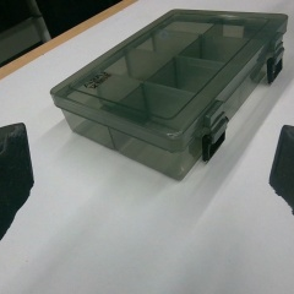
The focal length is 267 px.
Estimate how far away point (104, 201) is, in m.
0.19
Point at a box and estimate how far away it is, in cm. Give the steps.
Pixel: (173, 78)
Opposite edges: (99, 144), (287, 21)
Size in pixels = sqrt((287 - 99)**2 + (144 - 21)**2) = 225 px
True size ~ 20.9 cm
Distance = focal length * true size / size in pixels = 267 * 20.9 / 225 = 24.8 cm
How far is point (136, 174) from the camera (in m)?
0.21
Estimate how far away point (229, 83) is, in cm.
19.4
